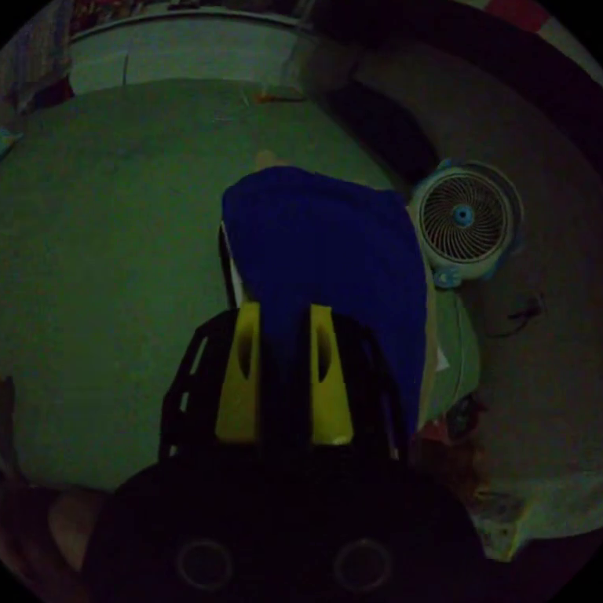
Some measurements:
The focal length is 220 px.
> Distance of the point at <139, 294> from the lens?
0.33 m.
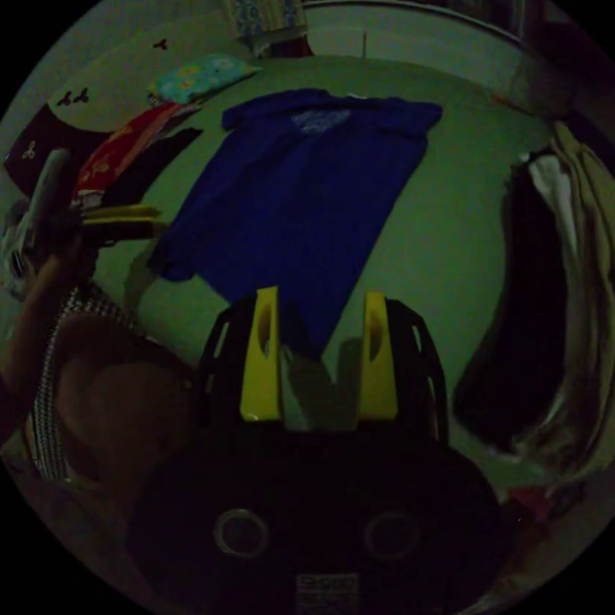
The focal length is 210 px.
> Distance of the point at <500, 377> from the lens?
0.15 m.
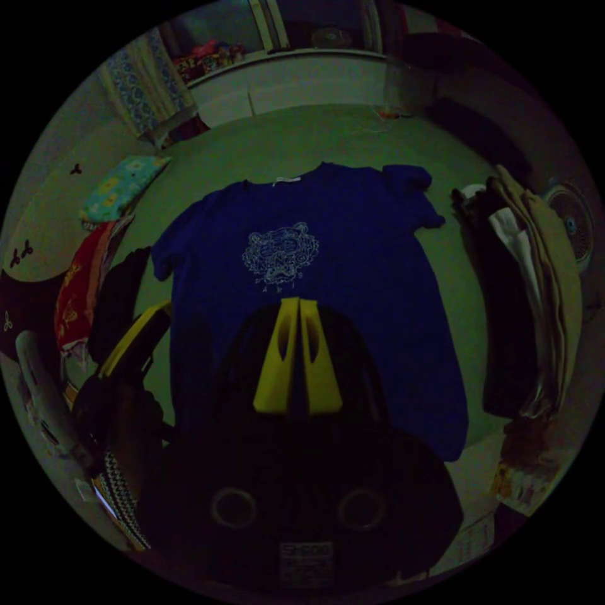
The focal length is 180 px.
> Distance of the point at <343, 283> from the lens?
0.25 m.
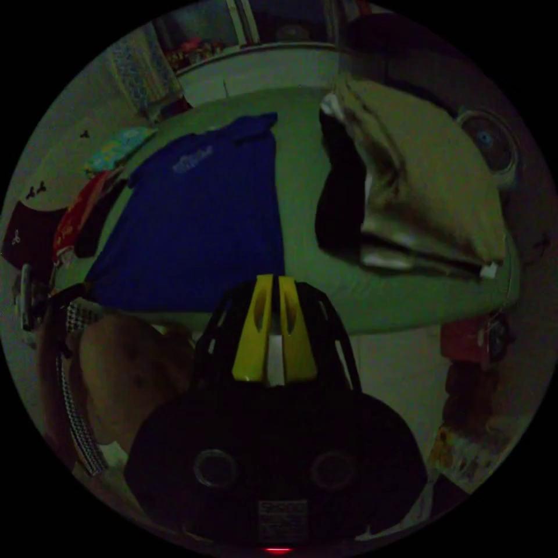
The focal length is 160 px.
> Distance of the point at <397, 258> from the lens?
0.17 m.
